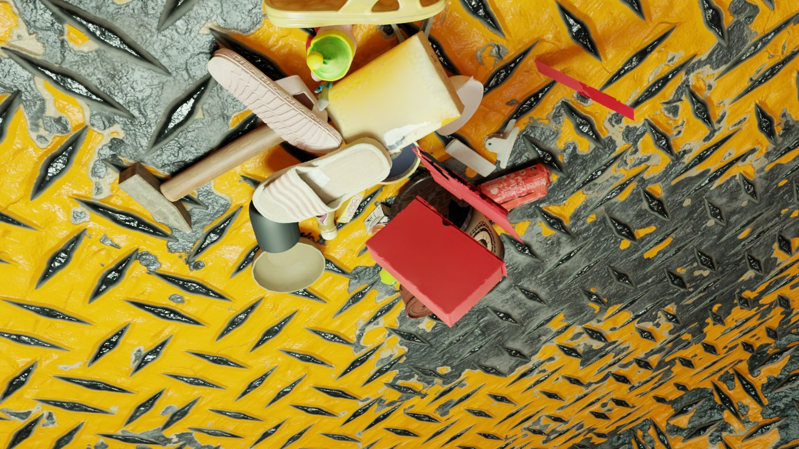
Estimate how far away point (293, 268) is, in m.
1.178
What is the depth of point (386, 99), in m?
0.889
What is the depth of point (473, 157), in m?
1.160
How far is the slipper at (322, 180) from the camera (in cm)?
95.8
